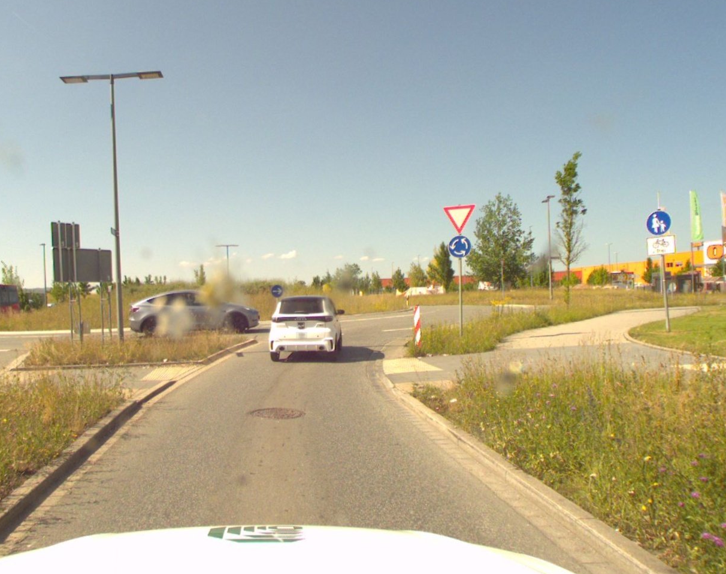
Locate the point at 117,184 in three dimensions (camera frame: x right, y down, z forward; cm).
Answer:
(-619, -256, 1375)

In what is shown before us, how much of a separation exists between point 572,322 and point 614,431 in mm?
17320

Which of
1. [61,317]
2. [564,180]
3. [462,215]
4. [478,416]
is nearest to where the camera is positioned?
[478,416]

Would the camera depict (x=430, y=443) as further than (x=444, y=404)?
No

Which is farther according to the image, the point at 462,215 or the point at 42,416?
the point at 462,215

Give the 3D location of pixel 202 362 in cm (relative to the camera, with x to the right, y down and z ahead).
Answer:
(-363, 165, 1248)

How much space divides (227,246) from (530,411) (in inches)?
2319

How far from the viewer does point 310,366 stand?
1213cm

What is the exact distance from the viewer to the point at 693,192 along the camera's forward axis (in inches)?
2345

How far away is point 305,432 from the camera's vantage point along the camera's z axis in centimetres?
647

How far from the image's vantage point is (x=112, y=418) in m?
6.54

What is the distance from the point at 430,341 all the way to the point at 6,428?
10.5 metres

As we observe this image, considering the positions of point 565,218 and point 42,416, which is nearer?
point 42,416

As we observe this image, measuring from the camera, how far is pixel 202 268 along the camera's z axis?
3404 centimetres

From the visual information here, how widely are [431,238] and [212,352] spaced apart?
666 cm

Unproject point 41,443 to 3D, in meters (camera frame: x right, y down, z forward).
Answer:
(-2.88, 1.39, 4.72)

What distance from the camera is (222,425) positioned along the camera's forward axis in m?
6.68

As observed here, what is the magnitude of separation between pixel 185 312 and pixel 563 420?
53.2 feet

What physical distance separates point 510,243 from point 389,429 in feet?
204

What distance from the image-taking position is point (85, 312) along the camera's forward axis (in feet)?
91.8

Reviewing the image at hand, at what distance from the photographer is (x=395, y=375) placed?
34.5 feet

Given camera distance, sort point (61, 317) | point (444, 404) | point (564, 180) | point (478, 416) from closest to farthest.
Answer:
1. point (478, 416)
2. point (444, 404)
3. point (564, 180)
4. point (61, 317)

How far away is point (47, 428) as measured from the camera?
4785 mm
